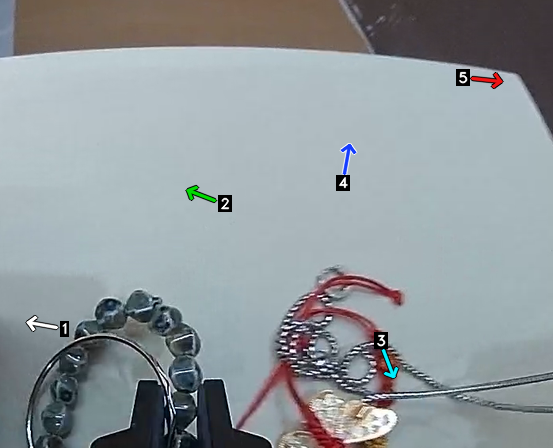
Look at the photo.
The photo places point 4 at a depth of 21.7 centimeters.
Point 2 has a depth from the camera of 18.1 centimeters.
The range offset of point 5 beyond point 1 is 14.5 centimeters.
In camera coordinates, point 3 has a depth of 17.7 centimeters.
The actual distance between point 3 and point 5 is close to 21.2 centimeters.
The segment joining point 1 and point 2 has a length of 7.6 centimeters.
